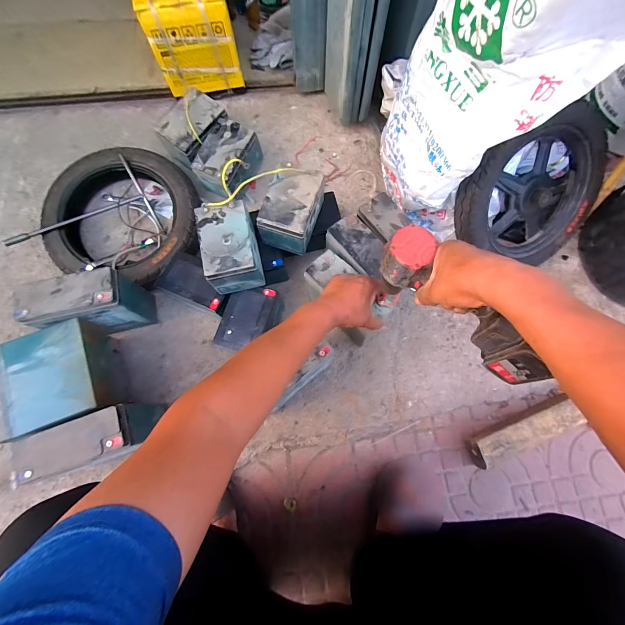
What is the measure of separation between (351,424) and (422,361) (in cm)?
22.6

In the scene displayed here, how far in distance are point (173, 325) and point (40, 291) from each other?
24.2 centimetres

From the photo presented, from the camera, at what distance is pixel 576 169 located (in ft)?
2.160

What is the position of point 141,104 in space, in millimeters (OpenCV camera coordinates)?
(-461, -562, 880)

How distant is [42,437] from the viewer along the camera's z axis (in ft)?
1.734

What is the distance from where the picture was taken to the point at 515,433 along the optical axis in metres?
0.635

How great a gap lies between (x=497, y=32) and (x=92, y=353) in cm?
76.3

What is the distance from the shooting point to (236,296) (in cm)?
66.5

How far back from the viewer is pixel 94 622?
0.169m

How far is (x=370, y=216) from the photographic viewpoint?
634 millimetres

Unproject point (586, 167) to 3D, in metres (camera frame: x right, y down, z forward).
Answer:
(0.609, -0.320, 0.646)

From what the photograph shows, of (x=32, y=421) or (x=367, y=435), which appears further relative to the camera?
(x=367, y=435)

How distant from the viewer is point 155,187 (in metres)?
0.828

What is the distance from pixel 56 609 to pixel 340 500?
0.609m

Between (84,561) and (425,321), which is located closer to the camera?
(84,561)

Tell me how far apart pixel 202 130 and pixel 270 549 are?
0.971 meters

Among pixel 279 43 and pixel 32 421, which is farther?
pixel 279 43

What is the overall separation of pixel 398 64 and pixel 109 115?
76.1 centimetres

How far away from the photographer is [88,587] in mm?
179

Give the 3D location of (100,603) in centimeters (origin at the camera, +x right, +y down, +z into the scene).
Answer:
(-11.9, 16.6, 17.5)

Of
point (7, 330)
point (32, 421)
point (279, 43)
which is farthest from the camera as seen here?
point (279, 43)

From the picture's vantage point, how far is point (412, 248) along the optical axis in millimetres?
376

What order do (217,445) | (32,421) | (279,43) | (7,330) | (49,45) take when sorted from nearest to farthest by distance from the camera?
(217,445), (32,421), (7,330), (279,43), (49,45)
